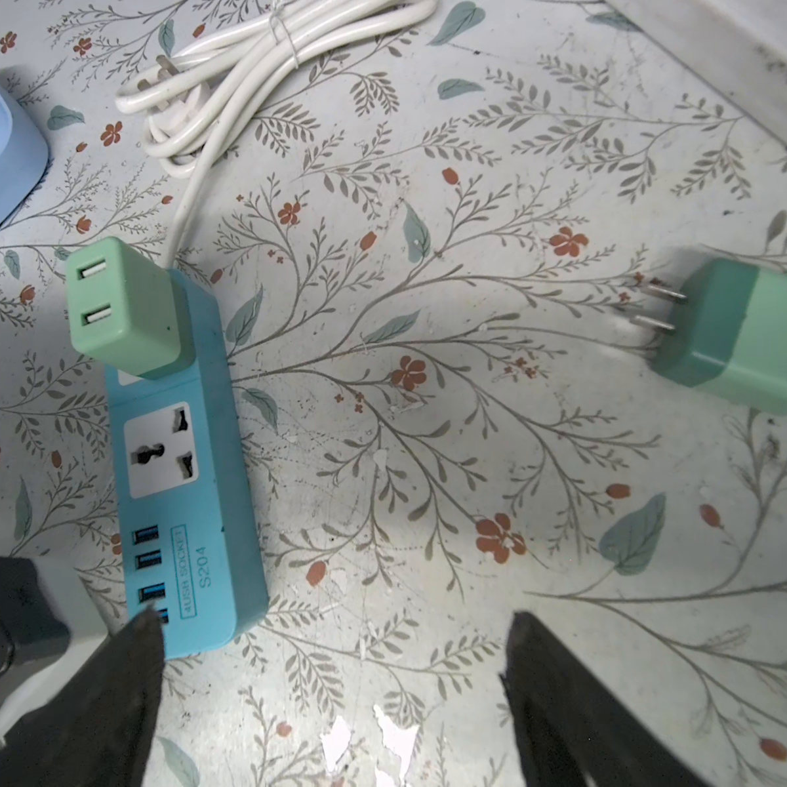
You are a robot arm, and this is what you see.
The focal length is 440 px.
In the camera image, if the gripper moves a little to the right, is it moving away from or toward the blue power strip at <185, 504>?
away from
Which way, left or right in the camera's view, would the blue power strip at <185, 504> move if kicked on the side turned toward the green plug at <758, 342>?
left
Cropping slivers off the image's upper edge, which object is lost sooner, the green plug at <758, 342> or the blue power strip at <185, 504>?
the green plug
